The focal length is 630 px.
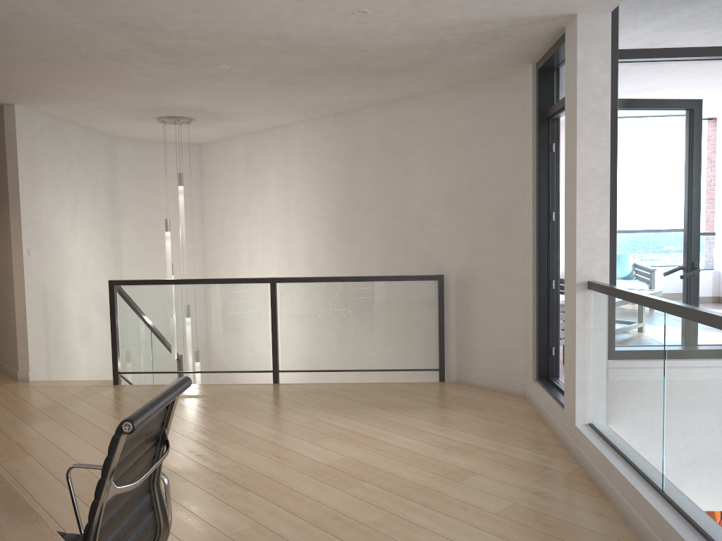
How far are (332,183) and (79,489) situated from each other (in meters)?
4.27

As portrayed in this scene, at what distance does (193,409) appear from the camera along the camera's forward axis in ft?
16.7

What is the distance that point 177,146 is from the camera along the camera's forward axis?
8.84m

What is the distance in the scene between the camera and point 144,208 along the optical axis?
8.56 meters

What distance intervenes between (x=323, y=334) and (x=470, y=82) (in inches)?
104

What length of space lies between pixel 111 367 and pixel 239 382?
1.68m

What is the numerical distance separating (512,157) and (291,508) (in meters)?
3.38

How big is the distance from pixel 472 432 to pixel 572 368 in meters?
0.89

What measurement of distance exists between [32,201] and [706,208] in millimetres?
5961

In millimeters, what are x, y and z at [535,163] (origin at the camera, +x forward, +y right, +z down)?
(4915, 1372, -845)

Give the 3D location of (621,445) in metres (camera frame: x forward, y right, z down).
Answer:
(3.37, 1.40, 0.94)

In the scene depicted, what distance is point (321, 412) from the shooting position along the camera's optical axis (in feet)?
16.2

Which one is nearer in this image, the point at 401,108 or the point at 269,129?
the point at 401,108

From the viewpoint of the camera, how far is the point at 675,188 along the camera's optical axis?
393 centimetres

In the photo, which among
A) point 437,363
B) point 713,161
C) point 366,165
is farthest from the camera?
point 366,165

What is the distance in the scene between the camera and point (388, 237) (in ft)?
20.9

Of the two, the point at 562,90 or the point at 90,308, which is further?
the point at 90,308

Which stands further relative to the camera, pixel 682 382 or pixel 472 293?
pixel 472 293

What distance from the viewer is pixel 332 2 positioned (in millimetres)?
3462

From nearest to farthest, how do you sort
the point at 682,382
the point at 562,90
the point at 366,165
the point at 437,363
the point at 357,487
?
1. the point at 682,382
2. the point at 357,487
3. the point at 562,90
4. the point at 437,363
5. the point at 366,165

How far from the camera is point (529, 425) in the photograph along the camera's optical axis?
451 cm

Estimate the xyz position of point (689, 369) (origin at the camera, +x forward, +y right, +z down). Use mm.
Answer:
(2598, 1364, 412)

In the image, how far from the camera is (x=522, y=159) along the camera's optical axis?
5169mm
